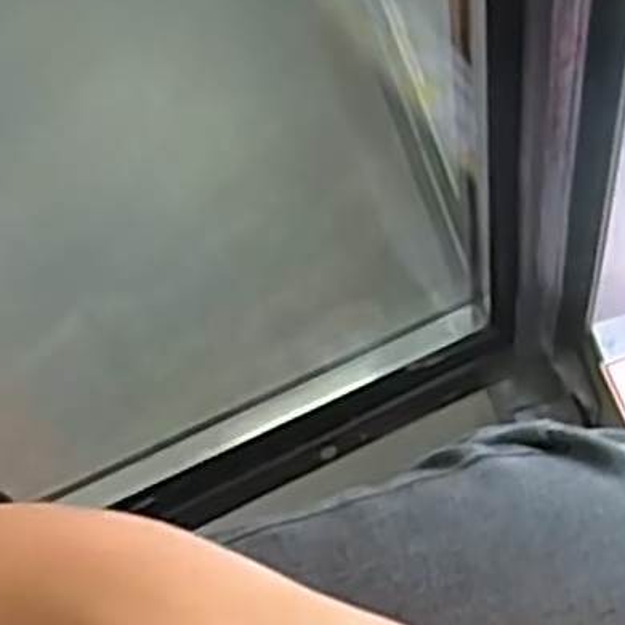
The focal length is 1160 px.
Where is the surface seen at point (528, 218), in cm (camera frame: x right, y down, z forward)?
(10.4, -4.5, 55.9)

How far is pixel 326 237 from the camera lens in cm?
89.5

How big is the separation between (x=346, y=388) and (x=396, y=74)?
215 millimetres

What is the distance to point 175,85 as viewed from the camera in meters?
1.070

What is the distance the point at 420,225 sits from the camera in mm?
907

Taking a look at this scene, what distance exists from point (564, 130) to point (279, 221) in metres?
0.444

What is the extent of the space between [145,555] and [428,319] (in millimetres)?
421

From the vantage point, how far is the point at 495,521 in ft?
0.989

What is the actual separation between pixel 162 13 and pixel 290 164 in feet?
0.743

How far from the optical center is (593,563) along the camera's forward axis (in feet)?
0.936

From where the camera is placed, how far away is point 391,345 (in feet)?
2.200

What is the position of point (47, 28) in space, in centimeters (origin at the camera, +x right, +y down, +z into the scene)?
(-22.7, -24.4, 109.7)

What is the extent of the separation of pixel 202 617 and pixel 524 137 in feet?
1.029

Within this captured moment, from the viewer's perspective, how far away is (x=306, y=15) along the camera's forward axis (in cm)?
104.0

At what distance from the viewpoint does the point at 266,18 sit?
1065mm

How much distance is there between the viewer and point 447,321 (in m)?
0.669

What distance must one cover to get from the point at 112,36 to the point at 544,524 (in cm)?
88.7

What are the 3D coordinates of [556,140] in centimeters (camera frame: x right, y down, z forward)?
(10.5, -7.3, 50.0)
